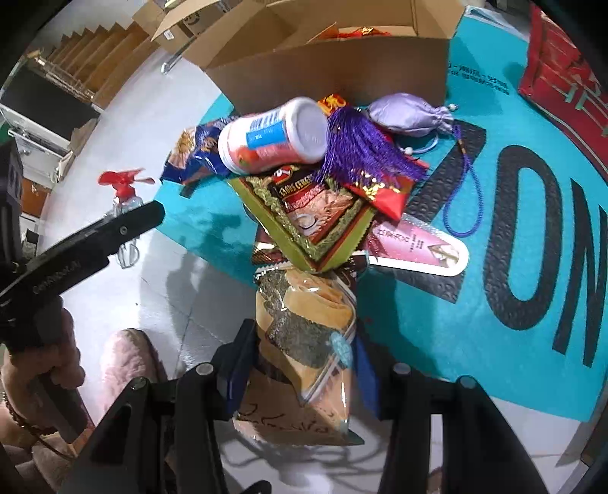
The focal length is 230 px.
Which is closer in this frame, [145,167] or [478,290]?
[478,290]

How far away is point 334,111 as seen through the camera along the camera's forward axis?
151mm

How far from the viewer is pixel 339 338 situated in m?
0.097

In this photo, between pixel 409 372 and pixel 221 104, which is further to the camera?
pixel 221 104

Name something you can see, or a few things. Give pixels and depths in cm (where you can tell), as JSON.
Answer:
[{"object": "teal mat", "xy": [474, 323], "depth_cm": 13.0}, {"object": "purple tassel", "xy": [361, 148], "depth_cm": 14.4}, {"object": "clear snack bag", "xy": [307, 330]}, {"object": "lilac pouch", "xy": [409, 113], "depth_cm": 13.9}, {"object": "pink slipper", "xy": [125, 357], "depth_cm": 19.9}, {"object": "pink-and-white bottle", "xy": [274, 135], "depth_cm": 14.0}]

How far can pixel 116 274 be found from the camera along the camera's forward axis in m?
0.295

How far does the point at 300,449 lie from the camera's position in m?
0.158

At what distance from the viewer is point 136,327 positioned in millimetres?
255

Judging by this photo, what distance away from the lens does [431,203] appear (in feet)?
0.517

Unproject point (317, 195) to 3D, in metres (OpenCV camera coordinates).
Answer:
(0.010, -0.046, 0.152)

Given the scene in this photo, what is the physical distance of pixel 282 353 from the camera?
0.330ft

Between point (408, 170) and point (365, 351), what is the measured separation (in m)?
0.124

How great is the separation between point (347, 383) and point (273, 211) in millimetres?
105

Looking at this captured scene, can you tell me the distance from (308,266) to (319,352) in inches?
1.71

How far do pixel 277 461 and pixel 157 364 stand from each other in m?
0.180

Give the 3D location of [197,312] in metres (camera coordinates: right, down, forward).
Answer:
(-0.106, 0.050, 0.218)

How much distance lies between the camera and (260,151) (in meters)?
0.155

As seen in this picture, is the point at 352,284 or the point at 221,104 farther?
the point at 221,104
